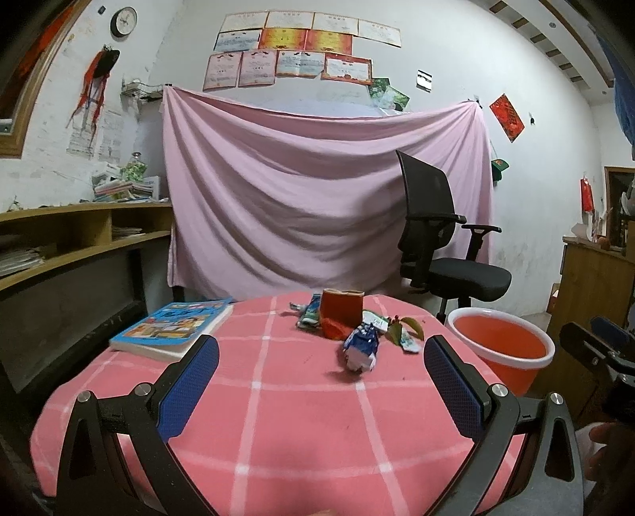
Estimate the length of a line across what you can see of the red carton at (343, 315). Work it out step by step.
True size ≈ 6.1 cm
Opposite edges: (319, 314), (361, 317)
Apparent size = √((361 − 319)² + (317 − 314)²) = 42 px
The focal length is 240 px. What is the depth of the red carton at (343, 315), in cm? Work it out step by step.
Depth = focal length × true size / apparent size = 240 × 6.1 / 42 = 34.9 cm
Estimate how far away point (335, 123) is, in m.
1.05
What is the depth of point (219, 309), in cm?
39.4
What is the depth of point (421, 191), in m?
0.98
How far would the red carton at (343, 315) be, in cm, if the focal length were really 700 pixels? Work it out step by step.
Depth = focal length × true size / apparent size = 700 × 6.1 / 42 = 101.7 cm
